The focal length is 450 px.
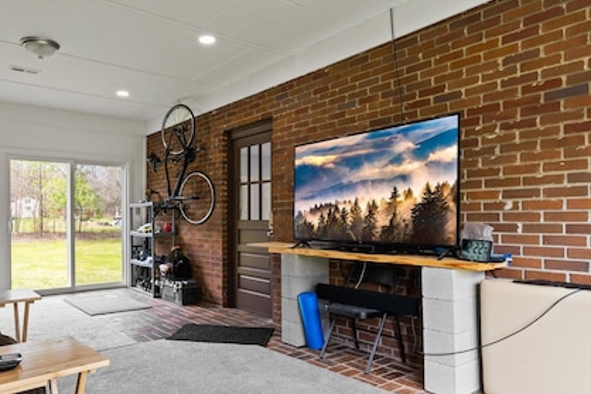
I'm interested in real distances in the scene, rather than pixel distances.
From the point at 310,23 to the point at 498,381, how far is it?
2975mm

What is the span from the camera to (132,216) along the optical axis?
707 centimetres

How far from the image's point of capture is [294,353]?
12.2 feet

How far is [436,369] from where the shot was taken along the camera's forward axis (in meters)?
2.93

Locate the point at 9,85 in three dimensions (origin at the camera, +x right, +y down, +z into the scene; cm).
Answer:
(-346, -135, 502)

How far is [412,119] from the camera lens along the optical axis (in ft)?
11.8

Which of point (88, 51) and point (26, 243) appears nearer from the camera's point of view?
point (88, 51)

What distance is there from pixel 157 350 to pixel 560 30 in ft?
11.9

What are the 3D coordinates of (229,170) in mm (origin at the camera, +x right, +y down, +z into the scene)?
(-855, -340, 5646)

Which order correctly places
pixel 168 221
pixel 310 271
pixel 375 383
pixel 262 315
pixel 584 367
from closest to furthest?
pixel 584 367
pixel 375 383
pixel 310 271
pixel 262 315
pixel 168 221

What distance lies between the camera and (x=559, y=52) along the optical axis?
9.41 ft

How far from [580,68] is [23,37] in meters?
4.15

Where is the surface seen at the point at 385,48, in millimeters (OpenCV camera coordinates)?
(703, -1199, 3791)

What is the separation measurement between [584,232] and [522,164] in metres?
0.51

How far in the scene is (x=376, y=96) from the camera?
385cm

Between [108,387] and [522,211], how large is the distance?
2886 mm

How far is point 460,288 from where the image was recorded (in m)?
2.91

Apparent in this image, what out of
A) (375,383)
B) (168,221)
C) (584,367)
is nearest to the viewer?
(584,367)

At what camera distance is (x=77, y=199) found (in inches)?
254

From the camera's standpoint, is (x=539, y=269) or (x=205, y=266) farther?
(x=205, y=266)

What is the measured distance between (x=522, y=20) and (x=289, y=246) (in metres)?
2.36

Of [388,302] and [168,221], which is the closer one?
[388,302]

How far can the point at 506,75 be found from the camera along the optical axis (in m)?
3.08
